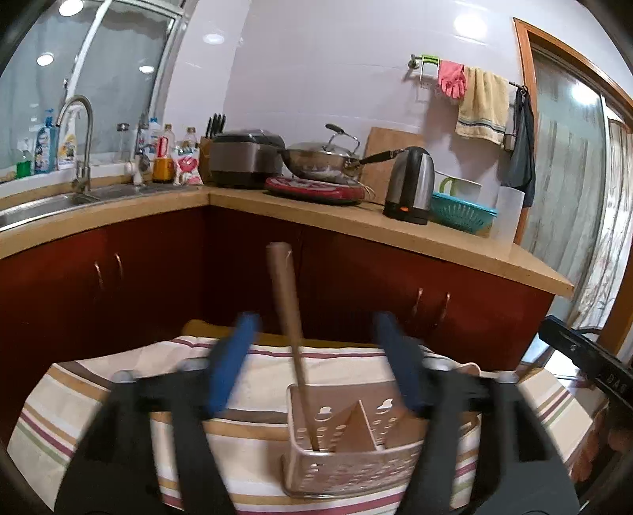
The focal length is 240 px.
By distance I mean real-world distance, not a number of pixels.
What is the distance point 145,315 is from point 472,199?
3.791 feet

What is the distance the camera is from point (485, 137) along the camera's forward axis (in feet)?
2.358

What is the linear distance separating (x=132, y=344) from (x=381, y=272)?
715 millimetres

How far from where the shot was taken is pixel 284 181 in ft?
2.507

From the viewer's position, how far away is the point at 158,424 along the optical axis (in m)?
0.196

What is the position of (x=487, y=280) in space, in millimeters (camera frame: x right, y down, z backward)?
(404, 58, -476)

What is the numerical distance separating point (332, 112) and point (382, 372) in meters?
1.122

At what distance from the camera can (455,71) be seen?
26.72 inches

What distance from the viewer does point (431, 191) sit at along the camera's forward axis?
66.2 centimetres

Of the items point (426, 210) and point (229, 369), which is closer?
point (229, 369)

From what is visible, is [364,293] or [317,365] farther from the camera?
[364,293]

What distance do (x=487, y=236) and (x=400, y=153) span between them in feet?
1.573

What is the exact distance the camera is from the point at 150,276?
0.569 metres

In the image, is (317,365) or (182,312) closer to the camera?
(317,365)

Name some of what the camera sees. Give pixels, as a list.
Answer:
- striped cloth [95,399]
- wooden utensil [289,328]
- perforated holder [349,467]

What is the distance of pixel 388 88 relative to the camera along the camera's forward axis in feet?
2.995

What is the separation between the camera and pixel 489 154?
2.679 feet

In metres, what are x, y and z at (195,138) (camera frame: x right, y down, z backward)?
(-0.560, -0.539, -0.925)
